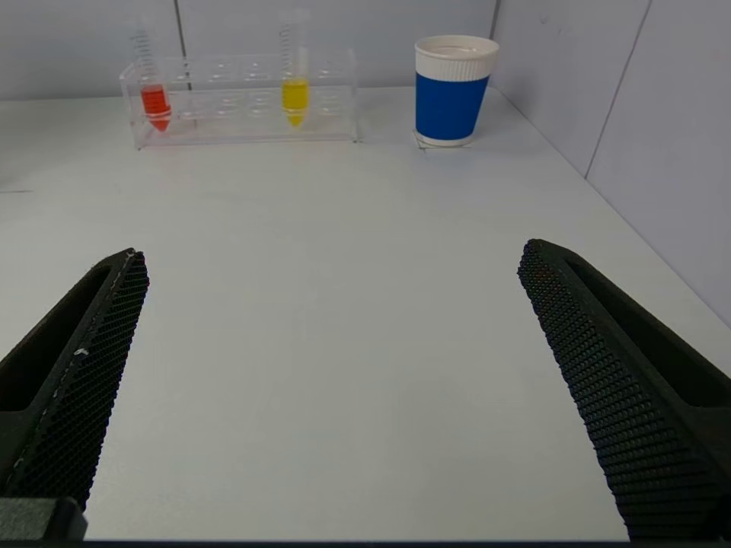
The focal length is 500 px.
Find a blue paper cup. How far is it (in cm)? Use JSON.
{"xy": [455, 58], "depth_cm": 44.0}
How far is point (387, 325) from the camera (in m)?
0.30
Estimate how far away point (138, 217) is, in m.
0.41
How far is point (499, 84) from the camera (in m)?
0.63
